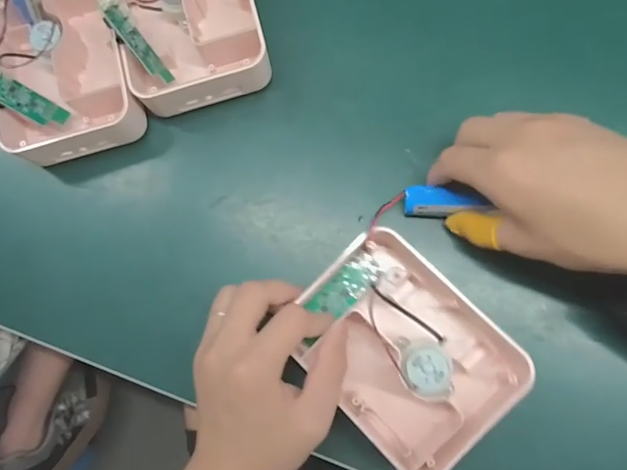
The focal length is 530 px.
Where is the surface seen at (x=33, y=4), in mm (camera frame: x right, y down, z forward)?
(-197, -163, 358)

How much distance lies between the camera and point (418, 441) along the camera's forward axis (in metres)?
0.341

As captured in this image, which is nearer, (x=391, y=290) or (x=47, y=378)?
(x=391, y=290)

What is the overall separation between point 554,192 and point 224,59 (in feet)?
0.797

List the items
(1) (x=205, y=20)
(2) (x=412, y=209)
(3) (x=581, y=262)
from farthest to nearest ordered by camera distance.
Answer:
(1) (x=205, y=20) > (2) (x=412, y=209) > (3) (x=581, y=262)

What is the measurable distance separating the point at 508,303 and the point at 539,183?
0.114 m

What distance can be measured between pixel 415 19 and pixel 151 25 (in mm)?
240

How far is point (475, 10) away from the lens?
471 millimetres

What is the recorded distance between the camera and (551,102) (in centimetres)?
45.8

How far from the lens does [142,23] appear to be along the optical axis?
38.6 centimetres

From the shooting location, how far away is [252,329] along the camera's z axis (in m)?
0.314

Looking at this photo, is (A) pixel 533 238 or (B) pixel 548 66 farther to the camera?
(B) pixel 548 66

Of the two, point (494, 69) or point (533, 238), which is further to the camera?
point (494, 69)

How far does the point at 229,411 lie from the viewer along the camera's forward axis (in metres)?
0.296

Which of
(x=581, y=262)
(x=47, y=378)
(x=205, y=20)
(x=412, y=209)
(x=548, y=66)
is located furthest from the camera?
(x=47, y=378)

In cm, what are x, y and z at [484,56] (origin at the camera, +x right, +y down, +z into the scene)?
(15.0, -15.8, 47.8)

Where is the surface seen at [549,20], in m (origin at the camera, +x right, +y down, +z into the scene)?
(0.191, -0.174, 0.445)

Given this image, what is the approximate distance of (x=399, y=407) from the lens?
0.350 m

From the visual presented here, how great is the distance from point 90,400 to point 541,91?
80.7cm

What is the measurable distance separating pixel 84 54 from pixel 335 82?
0.227 metres

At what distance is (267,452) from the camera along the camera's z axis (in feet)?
0.995

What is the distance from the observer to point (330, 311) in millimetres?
347

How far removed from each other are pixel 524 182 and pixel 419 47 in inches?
10.10
